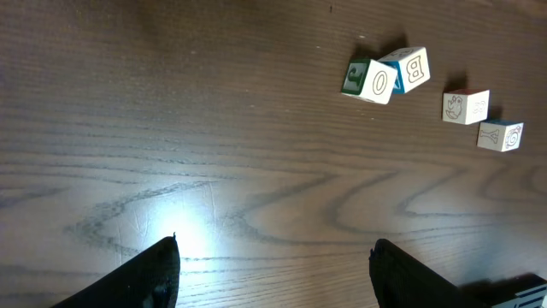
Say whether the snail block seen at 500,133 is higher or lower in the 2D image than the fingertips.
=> higher
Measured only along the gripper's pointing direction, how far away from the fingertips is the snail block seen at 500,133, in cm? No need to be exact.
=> 22 centimetres
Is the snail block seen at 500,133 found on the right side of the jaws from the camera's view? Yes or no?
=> yes
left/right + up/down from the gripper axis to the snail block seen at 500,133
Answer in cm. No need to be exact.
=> right 25 centimetres and down 4 centimetres
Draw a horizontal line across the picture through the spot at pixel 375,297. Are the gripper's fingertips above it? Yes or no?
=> yes
